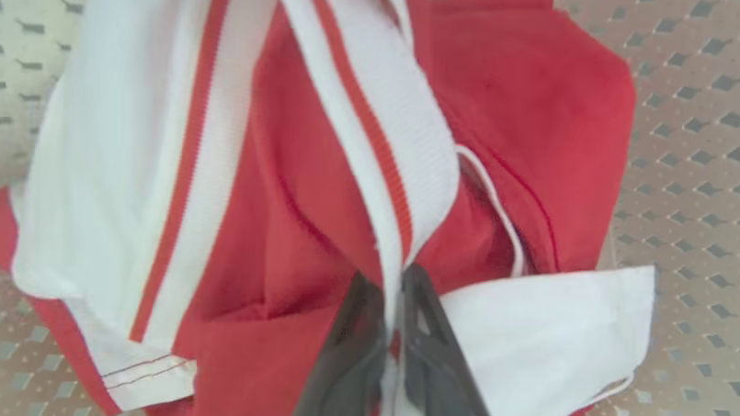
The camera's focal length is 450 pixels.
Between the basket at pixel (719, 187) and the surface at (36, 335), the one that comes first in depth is the basket at pixel (719, 187).
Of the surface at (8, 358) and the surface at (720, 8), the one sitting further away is the surface at (8, 358).
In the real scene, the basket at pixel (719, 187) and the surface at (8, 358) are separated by 26 centimetres, point to point.
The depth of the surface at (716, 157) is 14 centimetres.
